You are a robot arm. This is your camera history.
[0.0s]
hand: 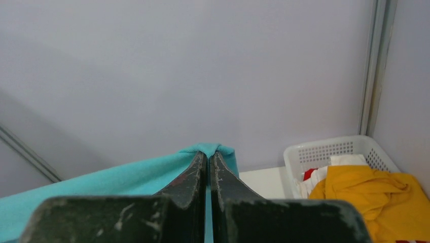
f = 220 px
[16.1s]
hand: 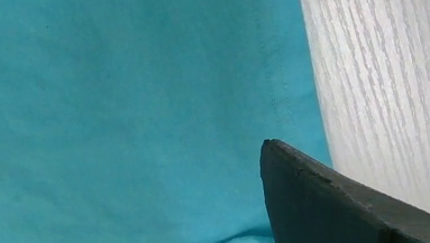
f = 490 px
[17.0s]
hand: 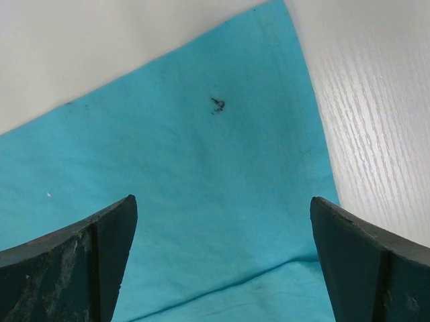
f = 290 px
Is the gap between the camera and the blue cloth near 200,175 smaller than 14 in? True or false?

true

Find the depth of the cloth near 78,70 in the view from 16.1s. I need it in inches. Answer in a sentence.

The cloth near 78,70 in the view from 16.1s has a depth from the camera of 8.5 in.

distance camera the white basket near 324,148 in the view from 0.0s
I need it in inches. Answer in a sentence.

The white basket near 324,148 in the view from 0.0s sits 27.4 in from the camera.

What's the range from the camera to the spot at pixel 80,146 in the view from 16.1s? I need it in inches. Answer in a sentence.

In camera coordinates, the spot at pixel 80,146 in the view from 16.1s has a depth of 9.0 in.

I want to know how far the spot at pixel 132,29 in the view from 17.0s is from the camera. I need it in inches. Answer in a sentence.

Measured from the camera, the spot at pixel 132,29 in the view from 17.0s is 8.4 in away.

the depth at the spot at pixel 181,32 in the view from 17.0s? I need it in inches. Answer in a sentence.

The camera is separated from the spot at pixel 181,32 in the view from 17.0s by 8.1 in.

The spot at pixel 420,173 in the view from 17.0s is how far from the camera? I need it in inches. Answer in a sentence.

Seen from the camera, the spot at pixel 420,173 in the view from 17.0s lies at a depth of 7.5 in.

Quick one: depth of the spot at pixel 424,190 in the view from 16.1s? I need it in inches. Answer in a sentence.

In camera coordinates, the spot at pixel 424,190 in the view from 16.1s has a depth of 9.1 in.

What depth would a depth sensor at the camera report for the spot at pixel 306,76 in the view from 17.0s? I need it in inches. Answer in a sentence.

Along the camera's viewing axis, the spot at pixel 306,76 in the view from 17.0s is 7.6 in out.

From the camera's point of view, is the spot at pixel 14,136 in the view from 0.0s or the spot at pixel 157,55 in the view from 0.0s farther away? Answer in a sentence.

From the camera's viewpoint, the farther of the spot at pixel 157,55 in the view from 0.0s and the spot at pixel 14,136 in the view from 0.0s is the spot at pixel 14,136 in the view from 0.0s.

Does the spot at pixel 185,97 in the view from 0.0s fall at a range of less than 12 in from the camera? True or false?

false

